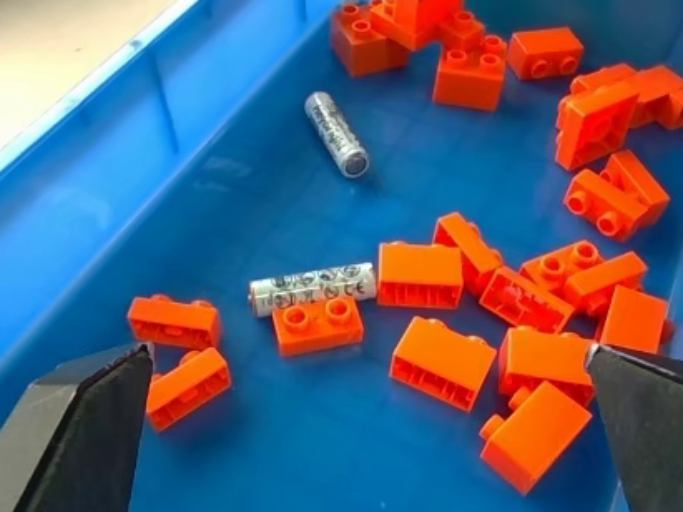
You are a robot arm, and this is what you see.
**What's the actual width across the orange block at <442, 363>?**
around 2.9 cm

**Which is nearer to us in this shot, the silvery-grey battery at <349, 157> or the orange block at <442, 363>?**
the orange block

